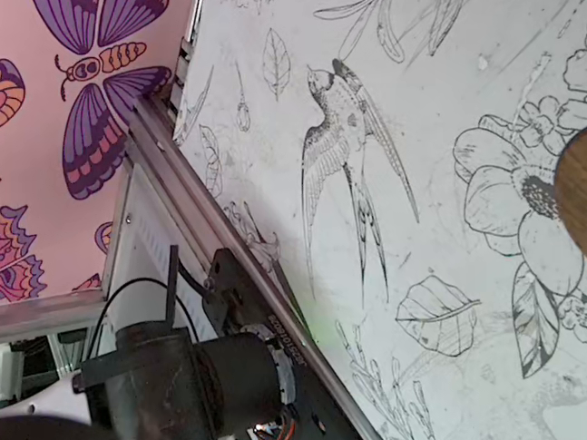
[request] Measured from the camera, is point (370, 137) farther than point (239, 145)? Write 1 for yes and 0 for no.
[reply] 0
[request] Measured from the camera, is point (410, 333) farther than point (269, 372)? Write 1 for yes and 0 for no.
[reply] 0
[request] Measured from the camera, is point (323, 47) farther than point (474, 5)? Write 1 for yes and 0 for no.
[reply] 1
